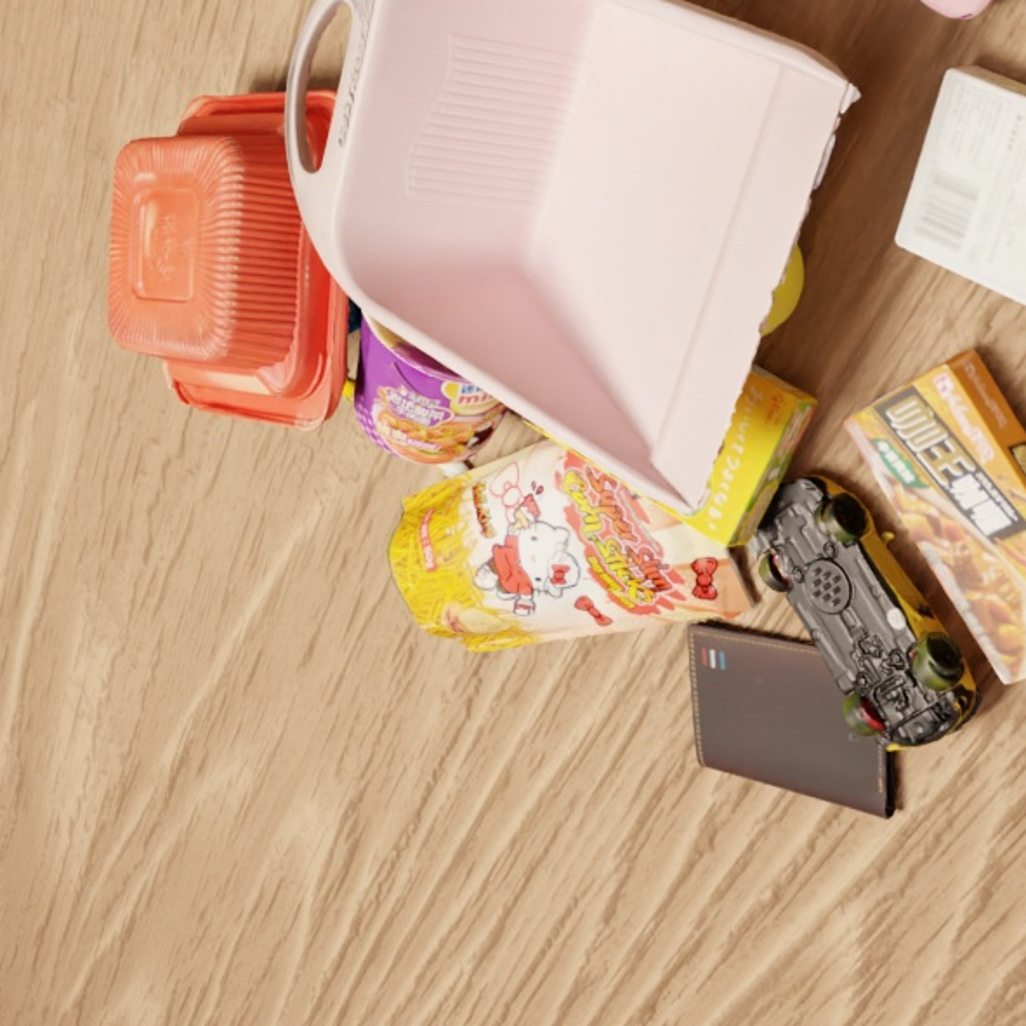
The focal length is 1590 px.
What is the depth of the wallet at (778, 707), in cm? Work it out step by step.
Edges: (690, 698), (892, 757)
True size ≈ 11.7 cm
Size in pixels = √((892 - 690)² + (757 - 698)²) = 210 px
Depth = focal length · true size / size in pixels = 1590 · 11.7 / 210 = 88.6 cm
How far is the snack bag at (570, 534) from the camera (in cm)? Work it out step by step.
Edges: (398, 592), (727, 548)
True size ≈ 19.1 cm
Size in pixels = √((727 - 398)² + (592 - 548)²) = 332 px
Depth = focal length · true size / size in pixels = 1590 · 19.1 / 332 = 91.5 cm
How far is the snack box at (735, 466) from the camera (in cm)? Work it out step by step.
Edges: (776, 377), (693, 529)
True size ≈ 9.1 cm
Size in pixels = √((776 - 693)² + (529 - 377)²) = 173 px
Depth = focal length · true size / size in pixels = 1590 · 9.1 / 173 = 83.6 cm
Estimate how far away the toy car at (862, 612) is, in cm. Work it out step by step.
Edges: (779, 489), (939, 740)
True size ≈ 15.3 cm
Size in pixels = √((939 - 779)² + (740 - 489)²) = 298 px
Depth = focal length · true size / size in pixels = 1590 · 15.3 / 298 = 81.6 cm
